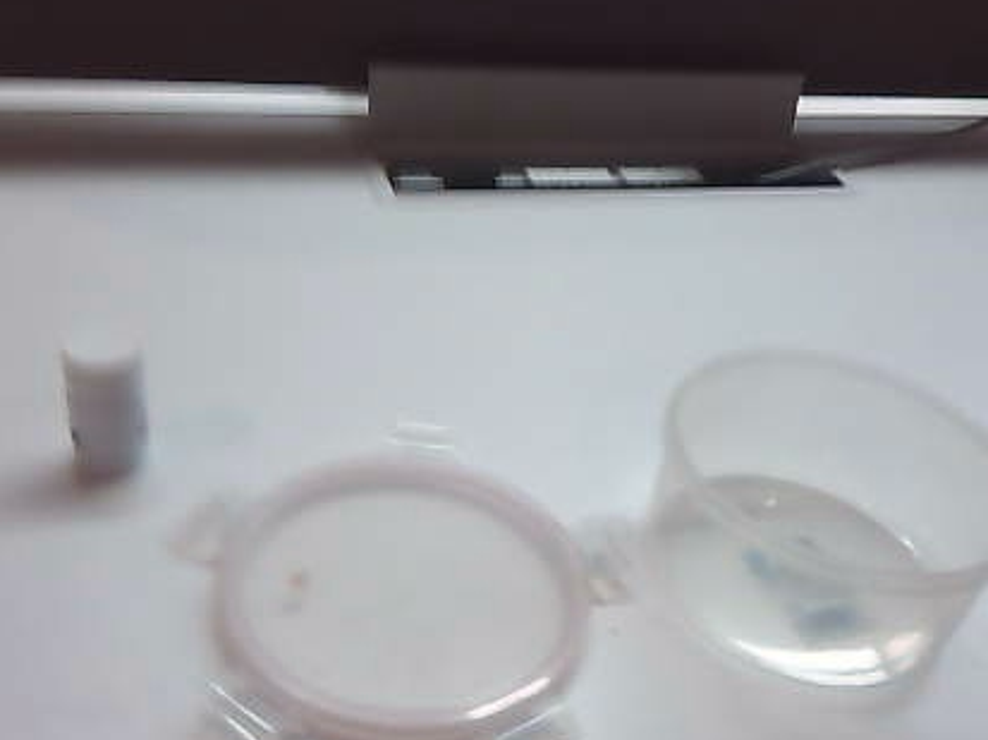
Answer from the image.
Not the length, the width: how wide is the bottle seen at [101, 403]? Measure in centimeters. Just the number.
3.3
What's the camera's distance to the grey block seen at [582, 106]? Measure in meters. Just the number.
0.857
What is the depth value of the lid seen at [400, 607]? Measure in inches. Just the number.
18.0
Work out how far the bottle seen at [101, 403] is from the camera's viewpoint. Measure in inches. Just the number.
18.7
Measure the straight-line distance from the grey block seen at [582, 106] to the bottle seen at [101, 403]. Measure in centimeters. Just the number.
51.0
